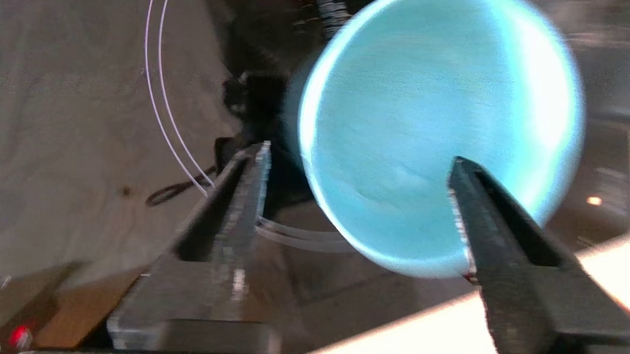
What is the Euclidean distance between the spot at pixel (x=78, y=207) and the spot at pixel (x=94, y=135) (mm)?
40 mm
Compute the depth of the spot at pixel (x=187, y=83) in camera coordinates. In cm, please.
22 cm
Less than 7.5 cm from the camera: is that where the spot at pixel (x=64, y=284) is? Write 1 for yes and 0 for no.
0
